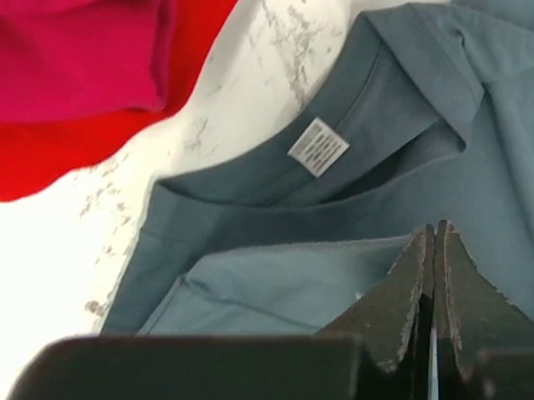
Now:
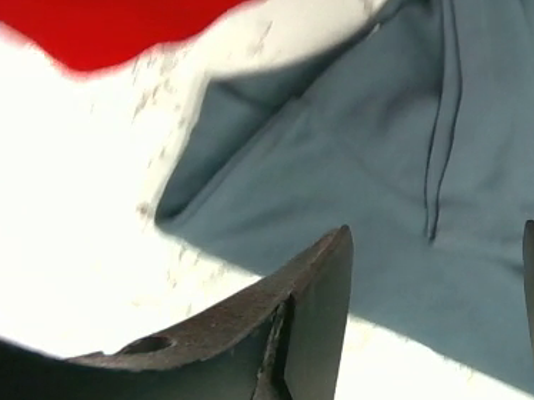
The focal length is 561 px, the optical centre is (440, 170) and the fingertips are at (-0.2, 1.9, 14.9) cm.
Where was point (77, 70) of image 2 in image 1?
[0, 201]
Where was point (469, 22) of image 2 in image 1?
[397, 101]
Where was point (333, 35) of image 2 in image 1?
[268, 126]
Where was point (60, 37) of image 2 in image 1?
out of view
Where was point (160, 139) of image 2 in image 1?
[105, 237]
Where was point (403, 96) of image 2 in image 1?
[343, 174]
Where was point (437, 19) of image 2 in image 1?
[370, 99]
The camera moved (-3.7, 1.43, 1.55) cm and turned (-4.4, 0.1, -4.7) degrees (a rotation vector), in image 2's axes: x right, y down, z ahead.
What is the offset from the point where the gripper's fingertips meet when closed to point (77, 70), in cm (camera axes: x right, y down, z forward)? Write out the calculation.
Same point in image 1: (0, 201)
Lens distortion: small
With the camera's turn undone = (0, 201) rotated by (4.4, -0.1, 4.7) degrees = (-1, 122)
Parallax in x = -1 - 77 = -78 px
Pixels from centre = -1 - 440 = -441 px
Depth = (focal length × move right - pixels from centre × move ahead) / parallax = (561 × (-3.7) - (-441) × 1.55) / (-78) = (-2075.7 - (-683.55)) / (-78) = -1392.15 / (-78) = 17.8 cm
Right of the camera = (x - centre x) × depth / focal length = (77 - 440) × 17.8 / 561 = -11.5 cm
Down from the camera = (y - centre y) × depth / focal length = (70 - 170) × 17.8 / 561 = -3.2 cm
Offset = (right, down, depth) - fingertips = (-11.5, -3.2, 17.8) - (-0.2, 1.9, 14.9) = (-11.3, -5.1, 2.9) cm
Would the fingertips close on that exact spot? no
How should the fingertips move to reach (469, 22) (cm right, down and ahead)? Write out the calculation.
Same point in image 1: (397, 101)
Lens distortion: small
With the camera's turn undone = (397, 101) rotated by (4.4, -0.1, 4.7) degrees = (403, 53)
Parallax in x = 403 - 469 = -66 px
Pixels from centre = 403 - 440 = -37 px
Depth = (focal length × move right - pixels from centre × move ahead) / parallax = (561 × (-3.7) - (-37) × 1.55) / (-66) = (-2075.7 - (-57.35)) / (-66) = -2018.35 / (-66) = 30.6 cm
Right of the camera = (x - centre x) × depth / focal length = (469 - 440) × 30.6 / 561 = 1.6 cm
Down from the camera = (y - centre y) × depth / focal length = (22 - 170) × 30.6 / 561 = -8.1 cm
Offset = (right, down, depth) - fingertips = (1.6, -8.1, 30.6) - (-0.2, 1.9, 14.9) = (1.8, -10.0, 15.7) cm
Would the fingertips close on that exact spot? no
